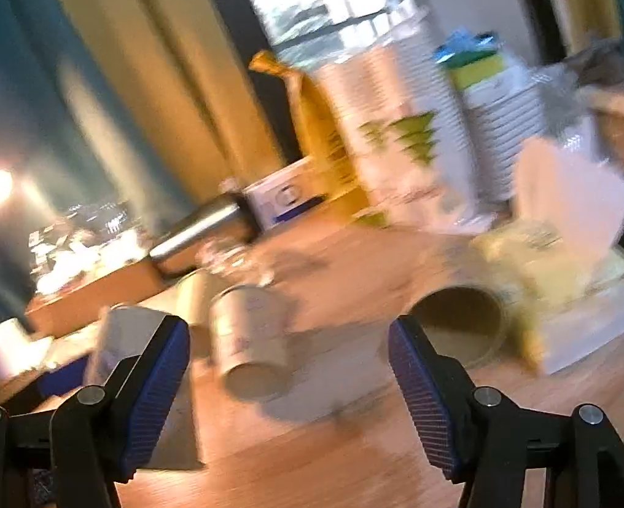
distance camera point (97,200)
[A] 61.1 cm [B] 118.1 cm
[A] 61.1 cm
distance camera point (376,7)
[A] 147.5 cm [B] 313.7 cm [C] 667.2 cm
[A] 147.5 cm
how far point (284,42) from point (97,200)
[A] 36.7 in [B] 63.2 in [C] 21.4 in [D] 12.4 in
[B] 63.2 in
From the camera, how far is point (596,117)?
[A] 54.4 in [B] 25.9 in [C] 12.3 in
[C] 12.3 in
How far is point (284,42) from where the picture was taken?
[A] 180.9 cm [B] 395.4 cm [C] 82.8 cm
[A] 180.9 cm
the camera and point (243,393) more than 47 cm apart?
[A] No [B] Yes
[A] No
